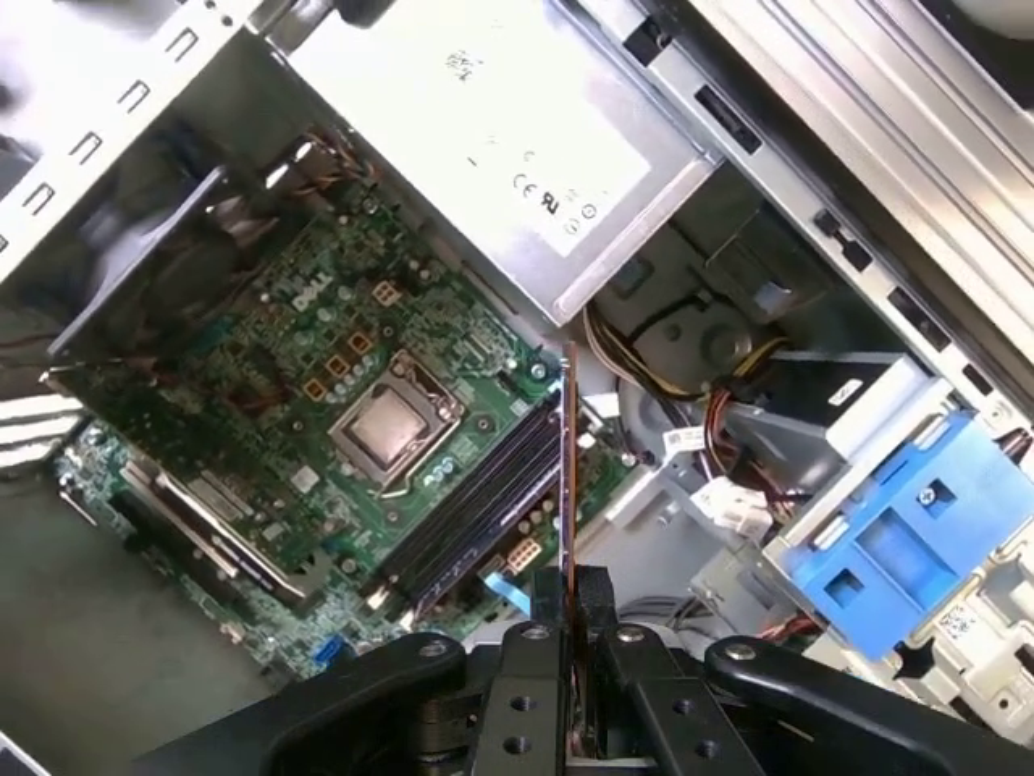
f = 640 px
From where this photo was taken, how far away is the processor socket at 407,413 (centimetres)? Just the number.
36.0
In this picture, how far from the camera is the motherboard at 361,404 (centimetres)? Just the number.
35.8
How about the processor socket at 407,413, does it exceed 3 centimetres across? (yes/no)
Yes
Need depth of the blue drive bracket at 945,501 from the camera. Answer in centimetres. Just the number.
21.7
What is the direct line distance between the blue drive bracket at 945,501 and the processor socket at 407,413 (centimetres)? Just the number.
25.4
